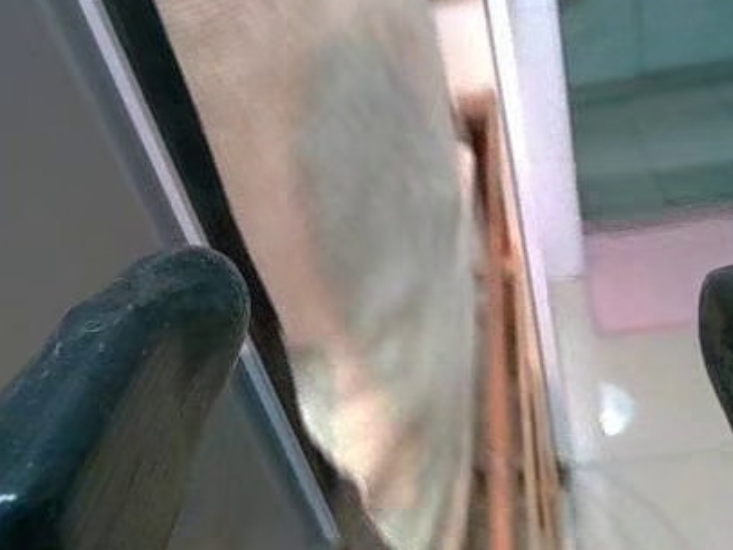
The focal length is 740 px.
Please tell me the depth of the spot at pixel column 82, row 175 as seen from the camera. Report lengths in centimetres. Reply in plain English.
The depth is 19.2 centimetres.
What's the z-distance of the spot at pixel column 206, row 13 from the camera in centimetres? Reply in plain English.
About 16.6 centimetres.
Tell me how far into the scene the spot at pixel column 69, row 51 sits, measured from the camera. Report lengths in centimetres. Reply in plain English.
Estimated at 17.2 centimetres.
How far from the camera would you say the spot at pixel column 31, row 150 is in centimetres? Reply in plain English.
Somewhere near 18.9 centimetres.
